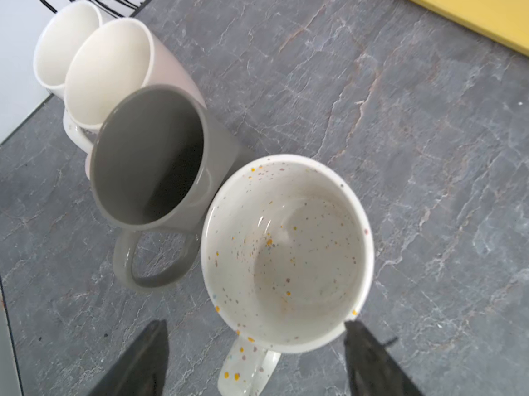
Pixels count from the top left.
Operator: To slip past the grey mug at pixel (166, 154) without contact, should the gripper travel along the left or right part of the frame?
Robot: right
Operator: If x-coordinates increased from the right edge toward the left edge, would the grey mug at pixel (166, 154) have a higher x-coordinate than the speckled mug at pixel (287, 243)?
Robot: yes
